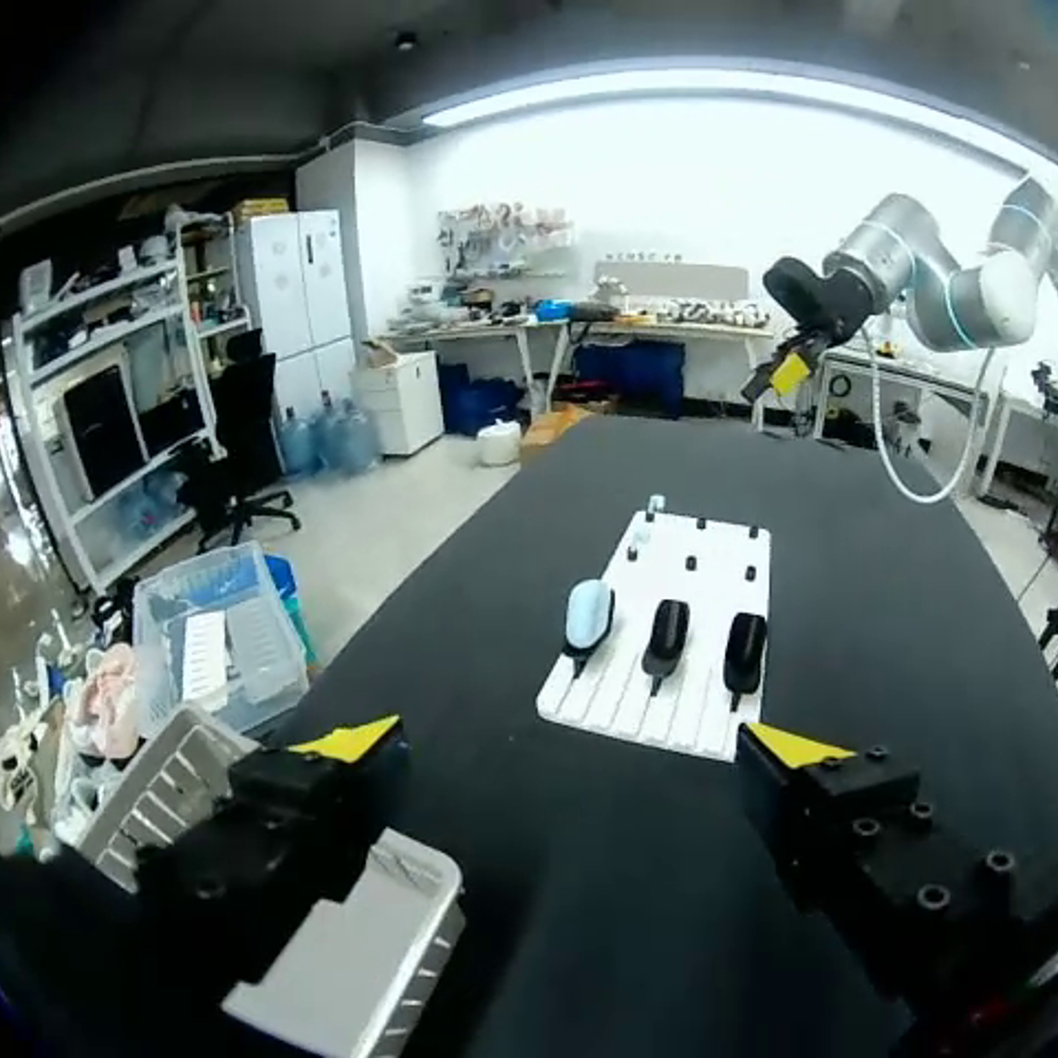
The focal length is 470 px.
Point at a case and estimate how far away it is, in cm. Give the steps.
Location: (589, 613)
Opposite edges: (585, 663), (592, 577)
Apparent span = √((592 - 585)² + (663 - 577)²) = 86 px
Actual span ≈ 6.3 cm
Depth = focal length · actual span / apparent span = 470 · 6.3 / 86 = 34.4 cm
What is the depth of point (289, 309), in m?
2.40
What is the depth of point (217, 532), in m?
2.06
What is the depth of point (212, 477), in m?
1.95
